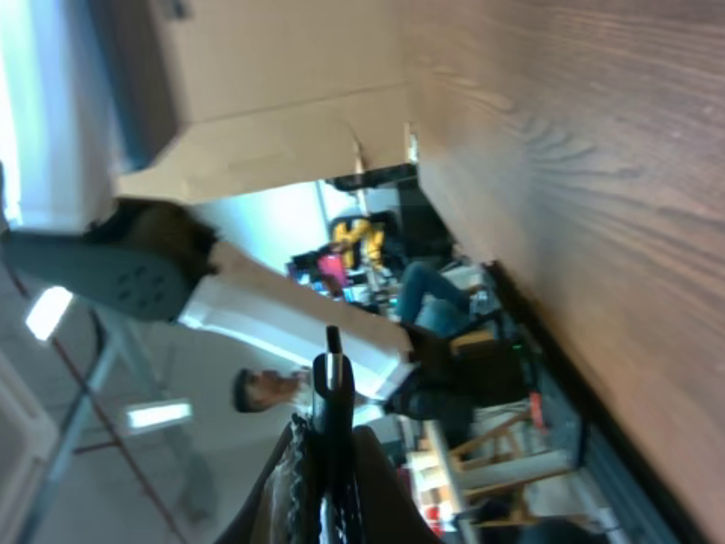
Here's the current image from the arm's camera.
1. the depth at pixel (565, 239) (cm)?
It's about 40.9 cm away.
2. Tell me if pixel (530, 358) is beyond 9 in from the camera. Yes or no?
yes
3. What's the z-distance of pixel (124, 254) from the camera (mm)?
Close to 322 mm.
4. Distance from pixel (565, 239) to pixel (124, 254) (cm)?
Best guess: 33.8 cm.
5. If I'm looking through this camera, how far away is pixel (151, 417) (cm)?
Roughly 390.4 cm from the viewpoint.
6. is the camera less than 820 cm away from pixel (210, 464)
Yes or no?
yes
